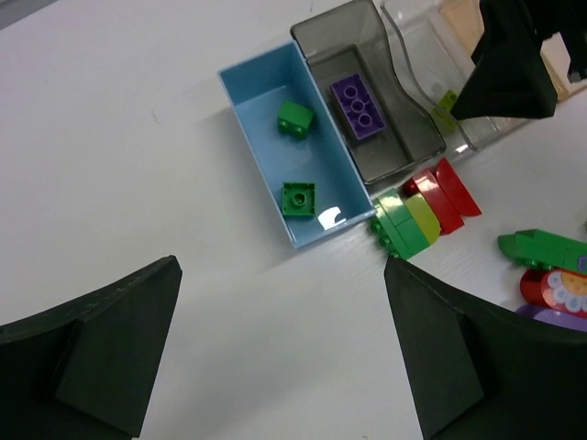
Where along the depth axis is the blue bin @ <266, 156>, counting from the camera? 14.4 in
Straight-line distance, the blue bin @ <266, 156> to the surface at <367, 381>? 9.6 in
Distance from the surface at <275, 262> to the surface at <353, 331>? 4.0 in
